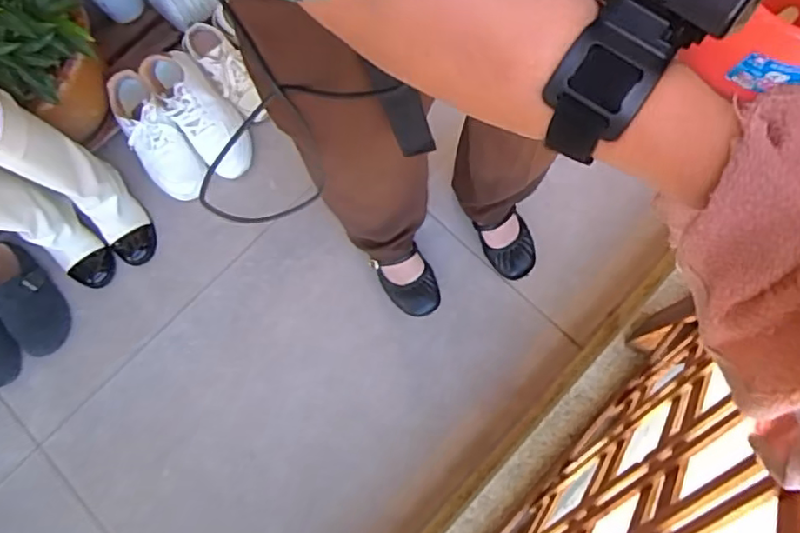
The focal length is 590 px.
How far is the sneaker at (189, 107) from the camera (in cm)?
116.1
